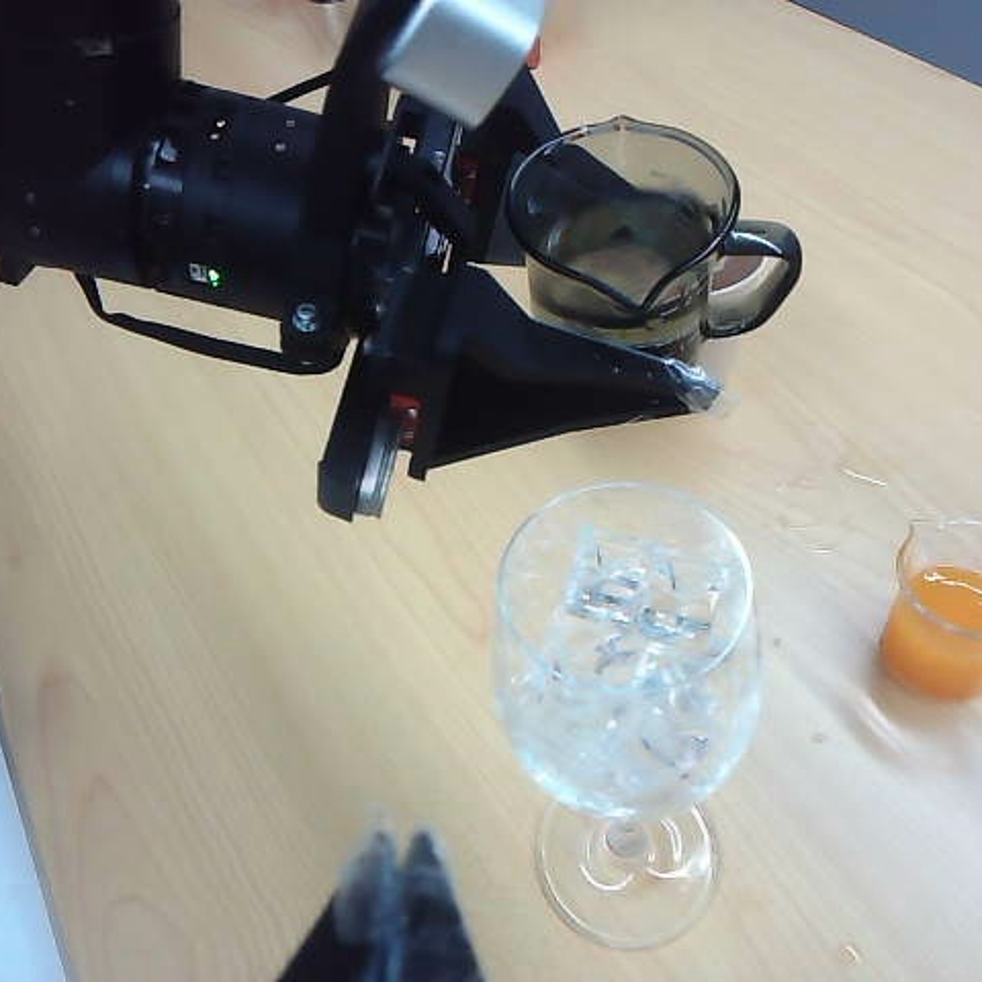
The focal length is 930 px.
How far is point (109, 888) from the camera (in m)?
0.40
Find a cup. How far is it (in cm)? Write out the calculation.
Pixel: (622, 209)
Edge pixels: (509, 196), (795, 279)
Size in pixels = sqrt((795 - 509)**2 + (279 - 196)**2) = 298 px
Physical size ~ 8.2 cm
Distance = focal length * physical size / size in pixels = 930 * 8.2 / 298 = 25.6 cm
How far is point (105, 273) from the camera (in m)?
0.25
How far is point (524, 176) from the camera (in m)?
0.25
